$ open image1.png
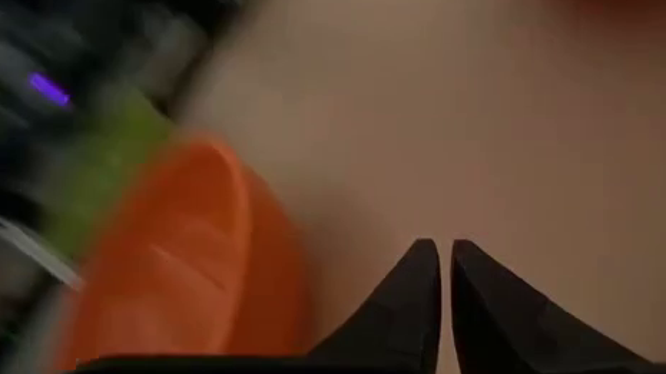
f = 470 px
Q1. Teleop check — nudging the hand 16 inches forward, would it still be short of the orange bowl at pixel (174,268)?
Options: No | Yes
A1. No

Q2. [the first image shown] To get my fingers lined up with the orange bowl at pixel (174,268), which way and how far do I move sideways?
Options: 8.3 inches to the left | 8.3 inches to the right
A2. 8.3 inches to the left

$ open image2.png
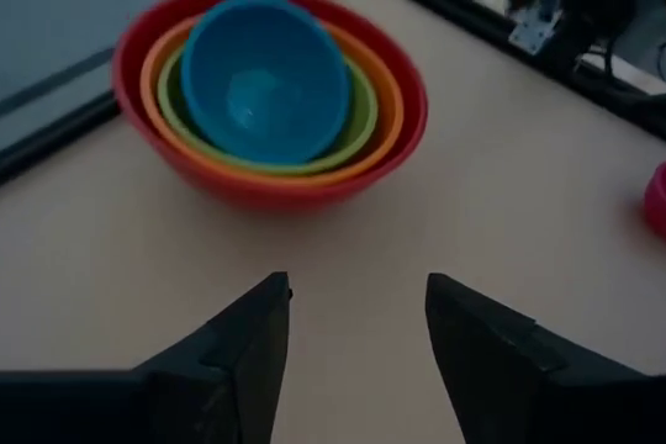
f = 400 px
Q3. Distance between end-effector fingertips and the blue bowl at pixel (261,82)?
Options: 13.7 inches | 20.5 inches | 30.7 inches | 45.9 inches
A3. 13.7 inches

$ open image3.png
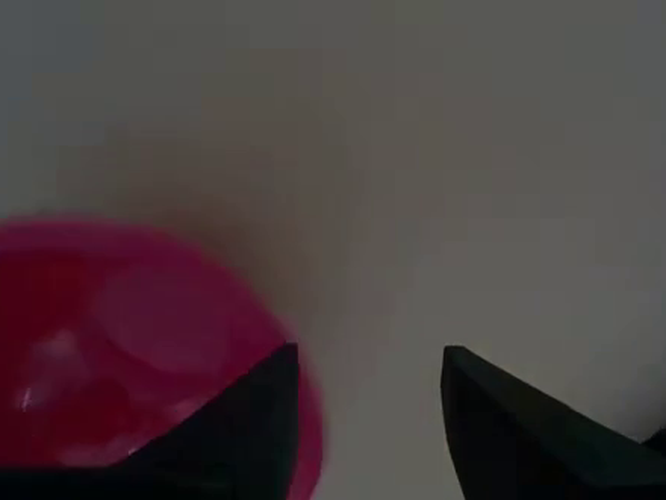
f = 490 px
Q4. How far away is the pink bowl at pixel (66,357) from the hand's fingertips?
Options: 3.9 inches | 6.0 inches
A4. 3.9 inches

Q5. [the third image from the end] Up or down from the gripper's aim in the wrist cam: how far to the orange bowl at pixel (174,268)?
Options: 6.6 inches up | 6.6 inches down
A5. 6.6 inches down

